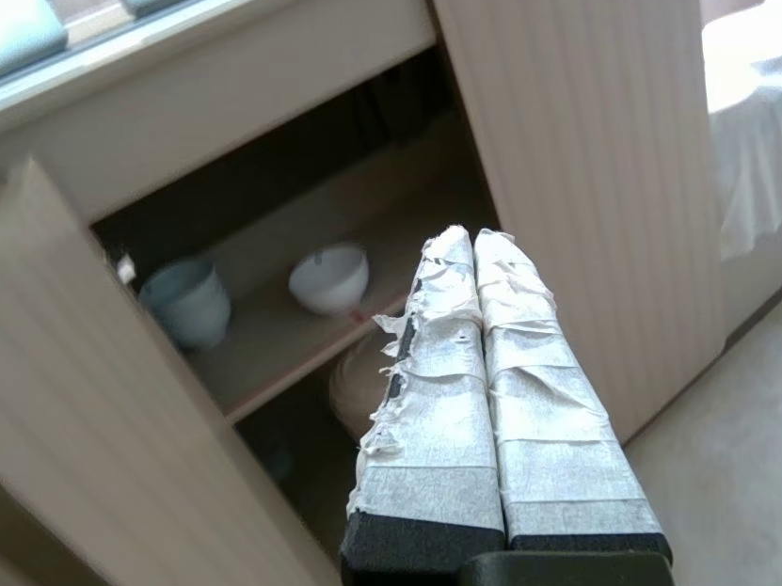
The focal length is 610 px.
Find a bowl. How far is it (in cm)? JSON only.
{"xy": [338, 259], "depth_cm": 90.8}
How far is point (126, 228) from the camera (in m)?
0.903
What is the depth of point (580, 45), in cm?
73.0
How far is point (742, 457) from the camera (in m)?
1.049
